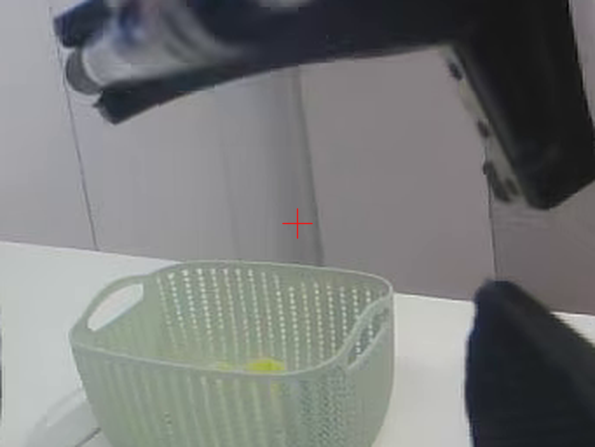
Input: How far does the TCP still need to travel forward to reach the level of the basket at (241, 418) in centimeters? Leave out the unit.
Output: 31.4
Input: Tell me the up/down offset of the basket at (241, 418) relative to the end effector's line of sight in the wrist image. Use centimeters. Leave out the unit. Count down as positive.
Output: 27.4
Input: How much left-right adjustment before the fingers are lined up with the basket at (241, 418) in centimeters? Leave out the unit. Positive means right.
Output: 1.1
